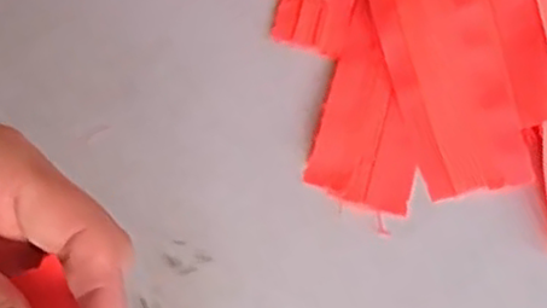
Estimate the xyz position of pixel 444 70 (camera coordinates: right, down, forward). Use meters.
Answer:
(0.104, -0.051, 0.527)

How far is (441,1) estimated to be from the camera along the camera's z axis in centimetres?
52.9

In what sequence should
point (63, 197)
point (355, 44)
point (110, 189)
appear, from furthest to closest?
point (355, 44) > point (110, 189) > point (63, 197)

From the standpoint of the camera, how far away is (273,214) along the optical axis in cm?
49.1

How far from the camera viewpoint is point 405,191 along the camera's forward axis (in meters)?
0.51

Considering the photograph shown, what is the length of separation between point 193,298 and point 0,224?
230 mm

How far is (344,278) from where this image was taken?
0.48 meters

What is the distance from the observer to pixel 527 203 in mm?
506

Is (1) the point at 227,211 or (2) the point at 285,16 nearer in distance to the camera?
(1) the point at 227,211

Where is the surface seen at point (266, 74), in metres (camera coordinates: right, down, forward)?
(-0.005, -0.050, 0.528)

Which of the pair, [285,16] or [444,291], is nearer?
[444,291]

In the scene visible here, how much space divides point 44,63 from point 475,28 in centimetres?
26.7

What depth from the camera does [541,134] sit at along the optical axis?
51.3cm

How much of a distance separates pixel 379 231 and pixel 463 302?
0.200ft

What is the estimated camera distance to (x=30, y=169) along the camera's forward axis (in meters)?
0.24

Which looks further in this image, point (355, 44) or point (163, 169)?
point (355, 44)

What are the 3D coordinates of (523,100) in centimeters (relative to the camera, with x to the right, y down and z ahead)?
(14.7, -3.1, 51.6)

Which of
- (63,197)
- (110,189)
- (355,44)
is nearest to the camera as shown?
(63,197)

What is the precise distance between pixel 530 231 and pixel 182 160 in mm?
208

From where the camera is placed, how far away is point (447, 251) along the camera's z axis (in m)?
0.49

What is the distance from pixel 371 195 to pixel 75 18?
0.22 m

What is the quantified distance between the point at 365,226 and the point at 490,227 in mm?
72

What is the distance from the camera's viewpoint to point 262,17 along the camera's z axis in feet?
1.79
